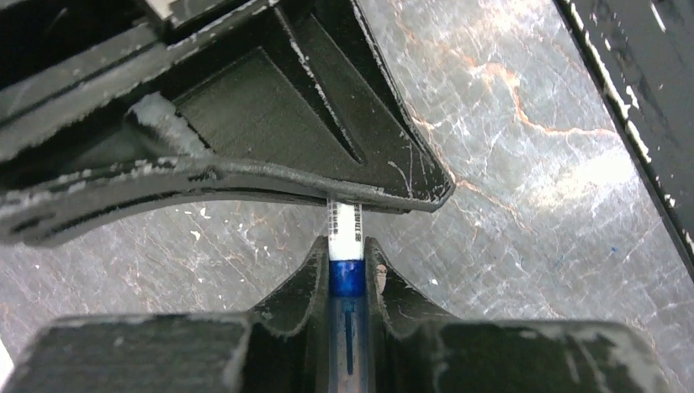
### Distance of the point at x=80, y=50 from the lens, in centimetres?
Approximately 8.4 cm.

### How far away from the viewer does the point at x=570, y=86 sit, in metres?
The camera is 0.244 m from the point at x=570, y=86.

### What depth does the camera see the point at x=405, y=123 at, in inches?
Roughly 4.7 in.

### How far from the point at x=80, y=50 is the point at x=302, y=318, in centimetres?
They're about 7.9 cm apart.

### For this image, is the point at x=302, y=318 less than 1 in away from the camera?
nope

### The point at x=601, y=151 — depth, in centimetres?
It's roughly 24.4 cm from the lens.

